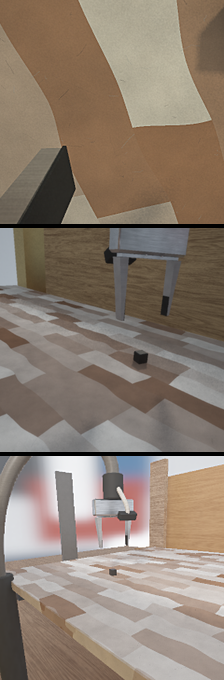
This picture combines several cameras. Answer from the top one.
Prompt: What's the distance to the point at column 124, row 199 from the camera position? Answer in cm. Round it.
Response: 26

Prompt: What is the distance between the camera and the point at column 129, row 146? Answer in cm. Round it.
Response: 24

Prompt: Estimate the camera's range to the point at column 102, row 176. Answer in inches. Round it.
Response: 10

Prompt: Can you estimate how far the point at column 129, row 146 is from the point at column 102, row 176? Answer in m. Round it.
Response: 0.03

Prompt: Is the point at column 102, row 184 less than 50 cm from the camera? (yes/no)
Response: Yes

